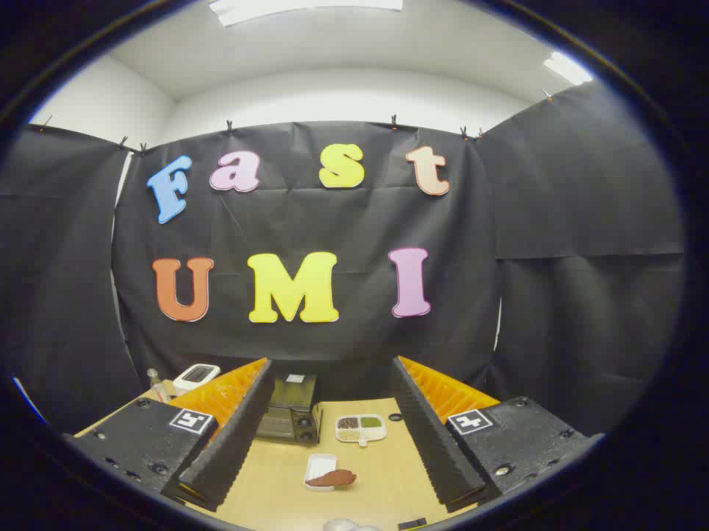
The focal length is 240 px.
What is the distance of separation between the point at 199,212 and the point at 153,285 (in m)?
0.441

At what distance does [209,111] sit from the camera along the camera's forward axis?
2.841 ft

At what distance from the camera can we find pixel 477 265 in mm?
928

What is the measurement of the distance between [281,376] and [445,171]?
45.71 inches

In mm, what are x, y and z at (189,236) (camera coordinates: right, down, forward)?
(-702, -149, 833)

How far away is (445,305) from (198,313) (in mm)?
1023

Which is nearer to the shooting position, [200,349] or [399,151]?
[200,349]

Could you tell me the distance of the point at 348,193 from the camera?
0.922 meters

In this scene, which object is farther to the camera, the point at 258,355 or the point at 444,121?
the point at 444,121

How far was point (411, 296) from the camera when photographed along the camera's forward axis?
0.904 meters

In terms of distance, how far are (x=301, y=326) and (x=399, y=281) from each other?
0.423 meters

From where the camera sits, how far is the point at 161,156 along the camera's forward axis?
31.63 inches

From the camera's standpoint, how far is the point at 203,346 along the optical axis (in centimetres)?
78.8

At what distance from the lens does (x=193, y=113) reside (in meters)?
0.857

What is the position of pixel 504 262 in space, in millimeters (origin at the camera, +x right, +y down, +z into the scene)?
(668, -16, 905)

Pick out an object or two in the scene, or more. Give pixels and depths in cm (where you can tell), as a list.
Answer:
- small black toaster oven (291, 413): 47.0 cm
- bench (388, 472)
- white tray (319, 466)

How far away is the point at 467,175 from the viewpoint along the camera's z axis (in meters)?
0.952
